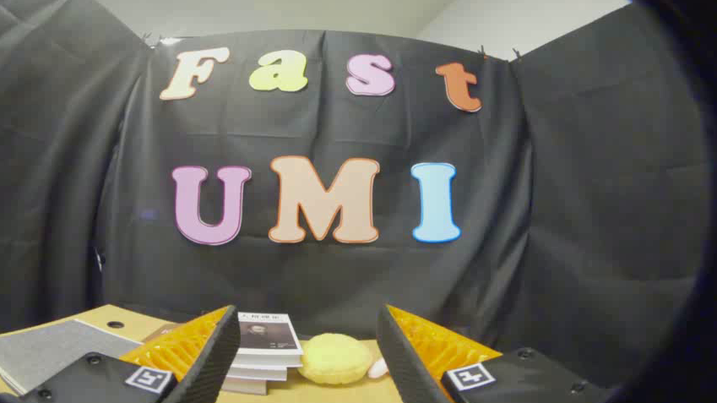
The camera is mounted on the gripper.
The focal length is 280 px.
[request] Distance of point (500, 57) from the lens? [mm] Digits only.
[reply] 1197
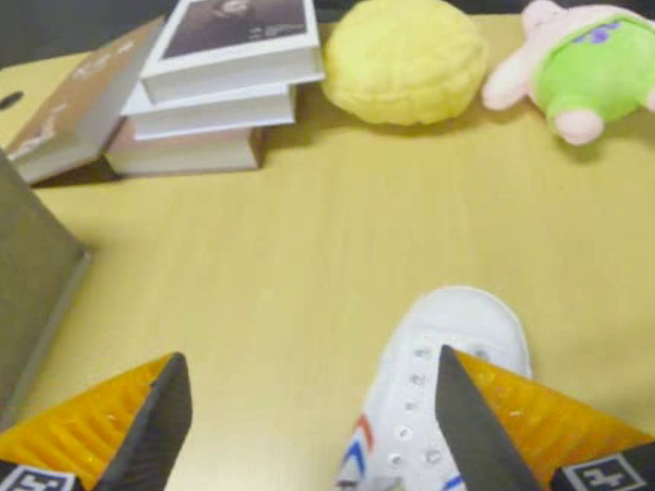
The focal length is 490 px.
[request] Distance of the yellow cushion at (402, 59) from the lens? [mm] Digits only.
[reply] 415
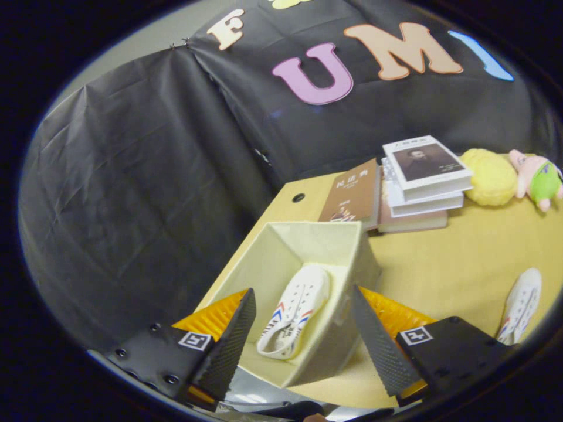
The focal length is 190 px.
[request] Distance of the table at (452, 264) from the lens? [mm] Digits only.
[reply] 243
